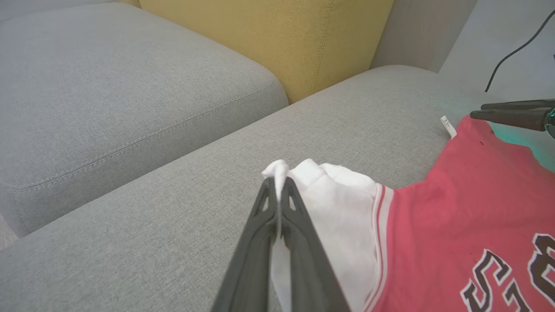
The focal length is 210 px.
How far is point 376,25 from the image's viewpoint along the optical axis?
53.1cm

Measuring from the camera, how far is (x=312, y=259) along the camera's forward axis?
0.210ft

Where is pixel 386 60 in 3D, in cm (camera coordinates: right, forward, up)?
(34.0, 65.3, 32.7)

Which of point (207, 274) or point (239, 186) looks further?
point (239, 186)

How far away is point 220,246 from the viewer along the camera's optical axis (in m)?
0.17

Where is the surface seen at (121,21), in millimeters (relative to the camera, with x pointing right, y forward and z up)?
(-509, 664, 471)

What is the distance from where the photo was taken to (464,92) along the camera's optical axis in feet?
1.40

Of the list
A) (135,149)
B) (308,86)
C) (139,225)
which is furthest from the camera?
(308,86)

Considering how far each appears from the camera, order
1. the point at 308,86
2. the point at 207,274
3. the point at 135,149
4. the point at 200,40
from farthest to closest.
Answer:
the point at 200,40 → the point at 308,86 → the point at 135,149 → the point at 207,274

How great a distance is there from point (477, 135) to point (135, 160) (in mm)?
504

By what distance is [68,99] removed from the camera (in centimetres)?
34.6

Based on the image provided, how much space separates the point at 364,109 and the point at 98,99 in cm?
44.4

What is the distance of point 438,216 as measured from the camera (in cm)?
18.8

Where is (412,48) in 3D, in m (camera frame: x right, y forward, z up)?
(0.389, 0.593, 0.336)

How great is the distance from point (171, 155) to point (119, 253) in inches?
8.33

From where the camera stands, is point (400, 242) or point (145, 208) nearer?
point (400, 242)

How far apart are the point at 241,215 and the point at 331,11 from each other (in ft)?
1.46

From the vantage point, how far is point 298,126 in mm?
307

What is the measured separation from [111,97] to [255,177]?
12.53 inches

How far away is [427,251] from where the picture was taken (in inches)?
6.60

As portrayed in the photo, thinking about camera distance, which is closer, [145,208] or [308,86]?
[145,208]

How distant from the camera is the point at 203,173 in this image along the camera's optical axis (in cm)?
23.9

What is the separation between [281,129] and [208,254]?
190 mm
